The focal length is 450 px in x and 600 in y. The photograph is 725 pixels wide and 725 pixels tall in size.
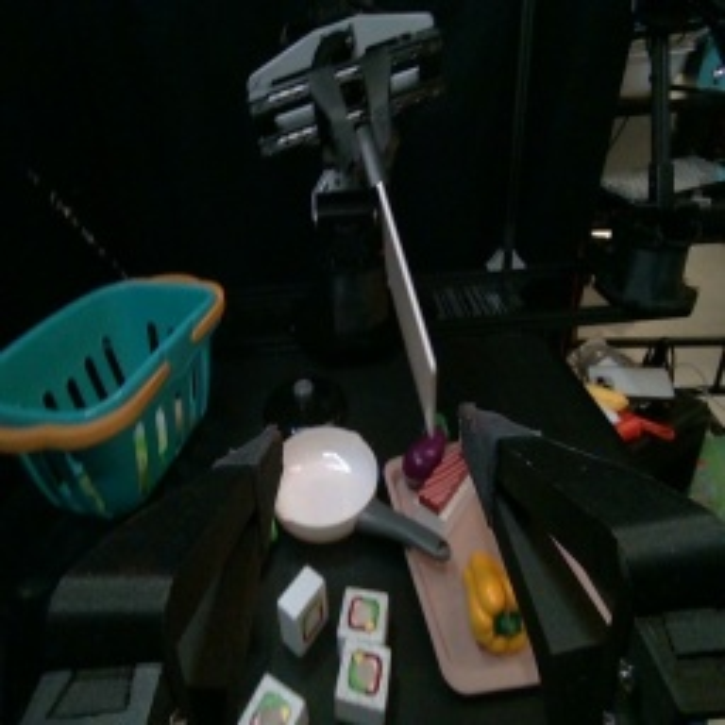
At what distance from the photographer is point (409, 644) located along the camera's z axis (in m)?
0.37

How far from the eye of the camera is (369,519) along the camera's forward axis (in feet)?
1.40

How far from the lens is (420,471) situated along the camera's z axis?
1.505 feet
